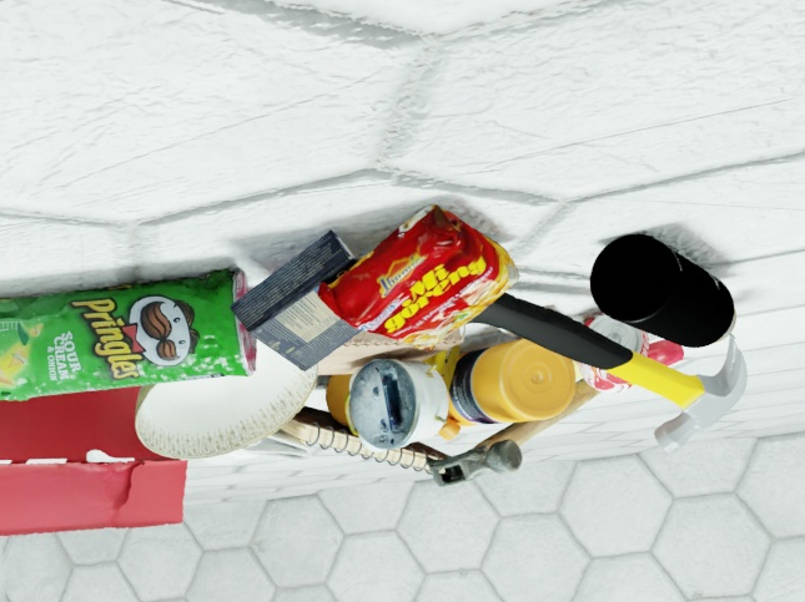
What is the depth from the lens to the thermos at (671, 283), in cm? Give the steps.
Edges: (596, 258), (732, 327)
Physical size across the line of sight: about 11.6 cm
Size in the image = sqrt((732 - 596)^2 + (327 - 258)^2) = 153 px
Focal length: about 1150 px
Depth = focal length * physical size / size in the image = 1150 * 11.6 / 153 = 87.2 cm
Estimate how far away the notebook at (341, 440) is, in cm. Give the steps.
Edges: (286, 423), (444, 457)
Physical size across the line of sight: about 17.5 cm
Size in the image = sqrt((444 - 286)^2 + (457 - 423)^2) = 162 px
Depth = focal length * physical size / size in the image = 1150 * 17.5 / 162 = 124.2 cm
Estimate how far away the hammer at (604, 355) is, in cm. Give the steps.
Edges: (474, 321), (747, 375)
Physical size across the line of sight: about 23.5 cm
Size in the image = sqrt((747 - 474)^2 + (375 - 321)^2) = 278 px
Depth = focal length * physical size / size in the image = 1150 * 23.5 / 278 = 97.2 cm
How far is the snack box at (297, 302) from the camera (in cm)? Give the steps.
Edges: (252, 334), (355, 258)
Physical size across the line of sight: about 8.6 cm
Size in the image = sqrt((355 - 252)^2 + (334 - 258)^2) = 128 px
Depth = focal length * physical size / size in the image = 1150 * 8.6 / 128 = 77.3 cm
